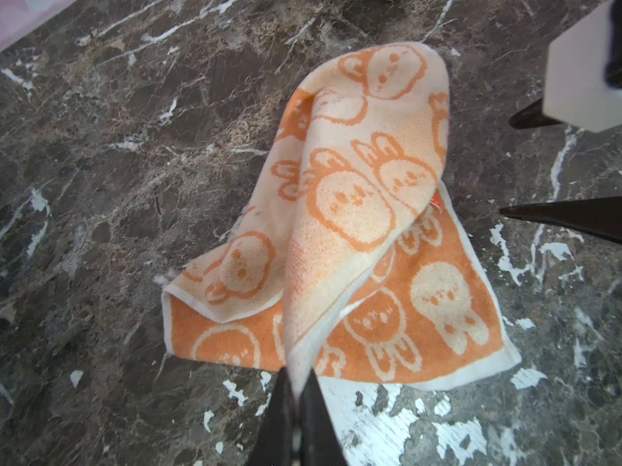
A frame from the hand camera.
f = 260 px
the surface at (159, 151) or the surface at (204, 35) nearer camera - the surface at (159, 151)
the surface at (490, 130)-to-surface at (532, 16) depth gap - 0.04m
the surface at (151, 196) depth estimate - 0.22m
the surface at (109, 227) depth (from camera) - 0.21m
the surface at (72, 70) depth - 0.24m
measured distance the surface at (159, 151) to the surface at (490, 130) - 0.32m
